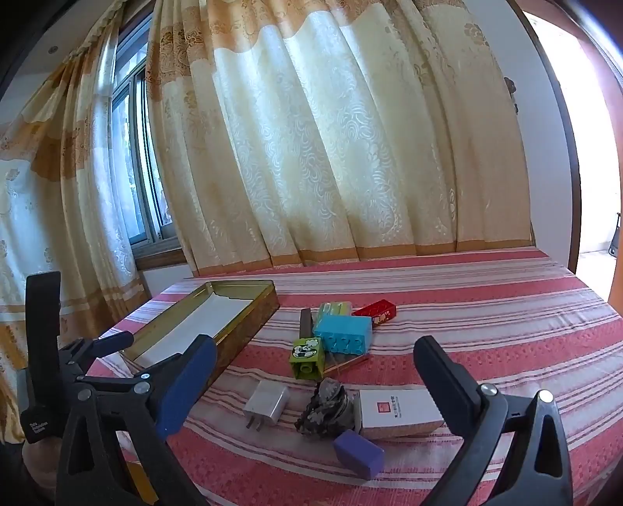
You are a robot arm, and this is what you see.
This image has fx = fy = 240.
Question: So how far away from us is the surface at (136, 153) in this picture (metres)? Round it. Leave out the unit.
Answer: 0.81

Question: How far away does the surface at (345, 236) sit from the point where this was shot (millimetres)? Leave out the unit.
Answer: 606

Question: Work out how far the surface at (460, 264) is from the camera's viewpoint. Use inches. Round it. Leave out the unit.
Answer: 19

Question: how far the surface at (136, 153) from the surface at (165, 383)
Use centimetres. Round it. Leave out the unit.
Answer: 125

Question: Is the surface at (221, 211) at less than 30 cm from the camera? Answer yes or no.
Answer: no

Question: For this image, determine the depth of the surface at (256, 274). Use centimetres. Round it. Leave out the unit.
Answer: 68

